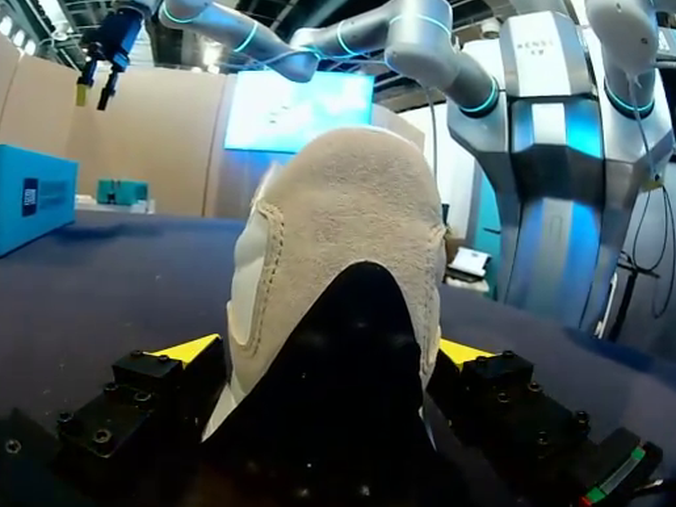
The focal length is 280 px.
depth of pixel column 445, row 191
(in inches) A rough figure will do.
119 in
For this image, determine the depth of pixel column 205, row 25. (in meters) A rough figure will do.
0.42 m
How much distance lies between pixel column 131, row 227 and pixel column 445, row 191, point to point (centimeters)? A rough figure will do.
314 cm
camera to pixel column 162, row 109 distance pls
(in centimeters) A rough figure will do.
174 cm
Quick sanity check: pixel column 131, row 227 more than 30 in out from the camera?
no
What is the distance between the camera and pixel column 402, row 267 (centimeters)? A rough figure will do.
6 cm
